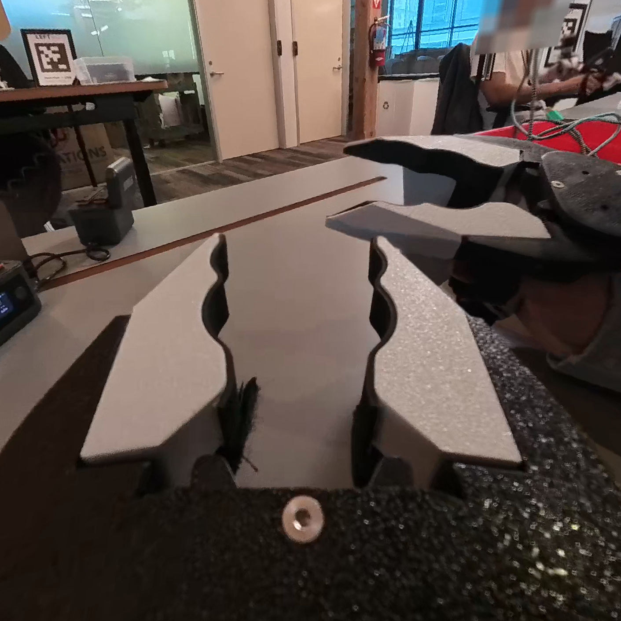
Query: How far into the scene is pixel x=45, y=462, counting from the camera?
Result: From the viewpoint of this photo, pixel x=45, y=462 is 6cm away.
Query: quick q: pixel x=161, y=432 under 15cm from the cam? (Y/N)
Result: Y
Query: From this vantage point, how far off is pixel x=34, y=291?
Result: In camera coordinates, pixel x=34, y=291 has a depth of 30cm.
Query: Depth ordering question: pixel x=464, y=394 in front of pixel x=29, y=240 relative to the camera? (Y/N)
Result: Y
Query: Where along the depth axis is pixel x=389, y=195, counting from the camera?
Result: The camera sees pixel x=389, y=195 at a depth of 54cm.
